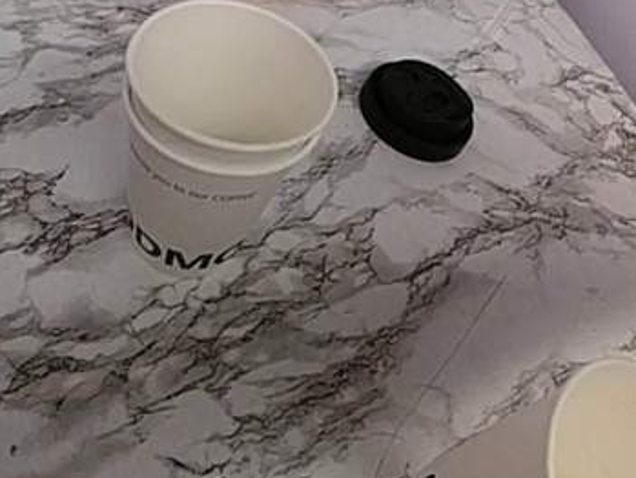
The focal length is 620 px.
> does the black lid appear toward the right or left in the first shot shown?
Right.
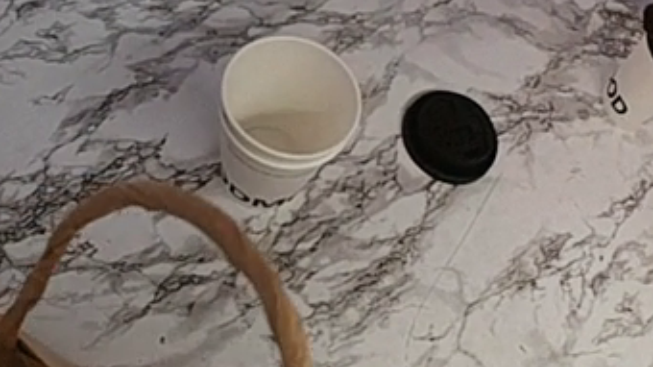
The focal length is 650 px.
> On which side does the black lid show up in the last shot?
Right.
